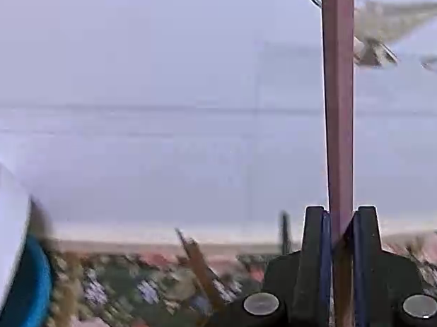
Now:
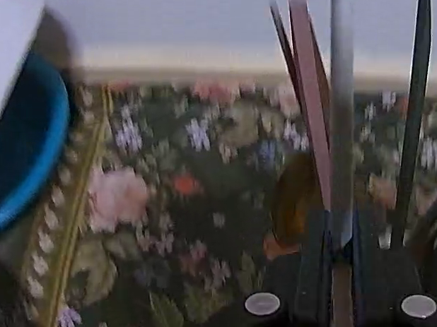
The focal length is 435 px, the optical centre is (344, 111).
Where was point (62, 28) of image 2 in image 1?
[39, 210]
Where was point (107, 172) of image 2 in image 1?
[82, 321]
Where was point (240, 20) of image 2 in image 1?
[172, 207]
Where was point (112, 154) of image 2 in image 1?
[84, 307]
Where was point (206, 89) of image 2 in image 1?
[152, 257]
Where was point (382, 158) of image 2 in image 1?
hidden
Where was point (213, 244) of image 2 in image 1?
out of view
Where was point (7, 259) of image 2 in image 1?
out of view
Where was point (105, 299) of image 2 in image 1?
out of view
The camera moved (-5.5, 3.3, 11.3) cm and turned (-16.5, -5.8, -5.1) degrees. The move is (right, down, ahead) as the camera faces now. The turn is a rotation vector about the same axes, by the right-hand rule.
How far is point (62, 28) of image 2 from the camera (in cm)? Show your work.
Match in image 1: (39, 210)
Lens distortion: too large to triangulate
Depth ≈ 31.1 cm
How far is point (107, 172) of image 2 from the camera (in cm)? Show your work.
Match in image 1: (82, 321)
Lens distortion: too large to triangulate
Depth ≈ 30.9 cm
